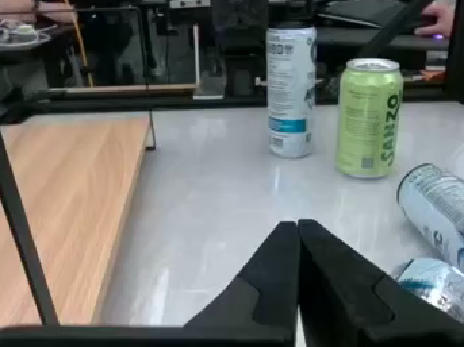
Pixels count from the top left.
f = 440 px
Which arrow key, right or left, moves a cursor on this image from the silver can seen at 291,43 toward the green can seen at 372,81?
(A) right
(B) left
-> A
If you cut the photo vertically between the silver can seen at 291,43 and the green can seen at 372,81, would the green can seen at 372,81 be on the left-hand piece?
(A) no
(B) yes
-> A
